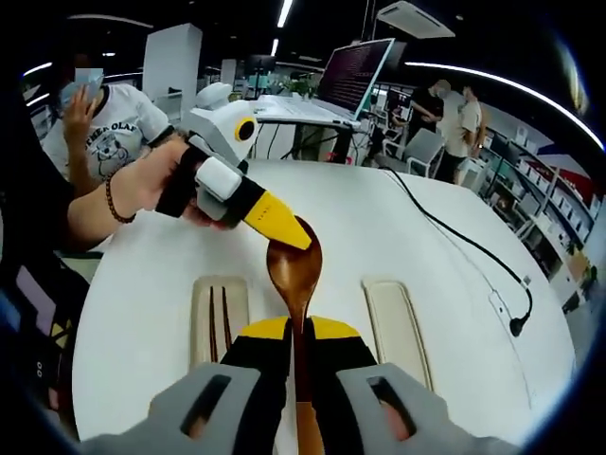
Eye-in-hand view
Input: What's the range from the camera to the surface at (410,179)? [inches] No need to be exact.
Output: 21
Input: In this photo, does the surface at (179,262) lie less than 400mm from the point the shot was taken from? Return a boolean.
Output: True
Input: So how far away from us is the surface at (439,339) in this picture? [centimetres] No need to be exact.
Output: 16
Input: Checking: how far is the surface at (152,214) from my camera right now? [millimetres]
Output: 240
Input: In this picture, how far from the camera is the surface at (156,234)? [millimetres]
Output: 213
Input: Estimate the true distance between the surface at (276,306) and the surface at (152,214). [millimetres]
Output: 230
